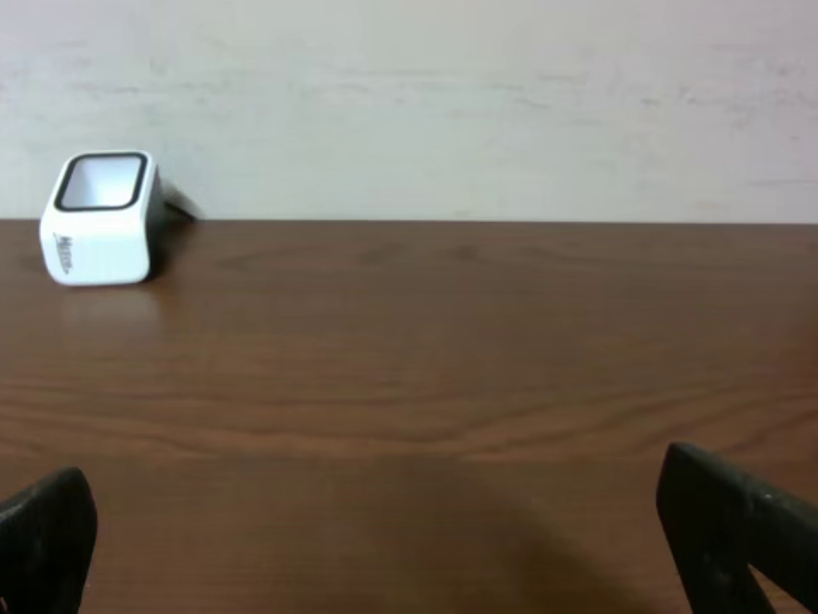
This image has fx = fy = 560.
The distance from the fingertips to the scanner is 0.443m.
